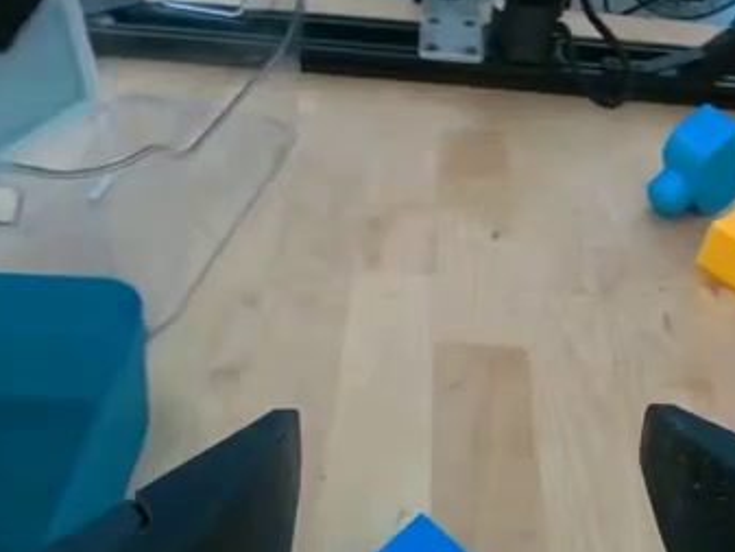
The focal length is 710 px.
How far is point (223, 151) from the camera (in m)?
0.373
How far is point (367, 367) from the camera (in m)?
0.348
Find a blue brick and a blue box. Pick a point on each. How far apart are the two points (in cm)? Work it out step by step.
Blue brick: pixel (699, 182), depth ≈ 42.8 cm
Blue box: pixel (1, 352), depth ≈ 30.5 cm
Offset across the image ≈ 36.7 cm
Depth offset = 42.8 - 30.5 = 12.3 cm
Distance = √(offset across the image² + depth offset²) = √(36.7² + 12.3²) = 38.7 cm
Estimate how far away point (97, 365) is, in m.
0.307
